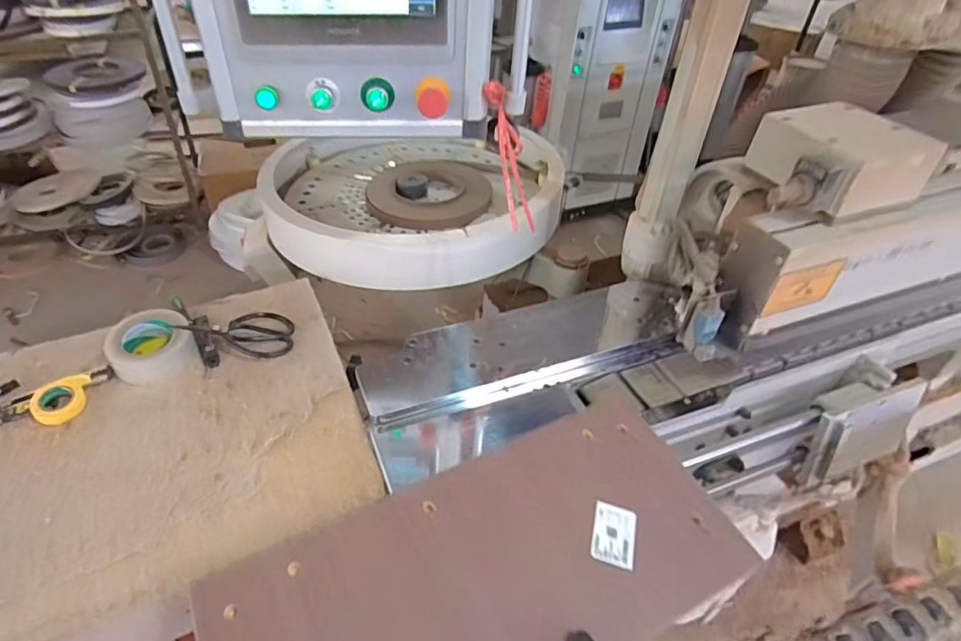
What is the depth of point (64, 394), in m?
0.789
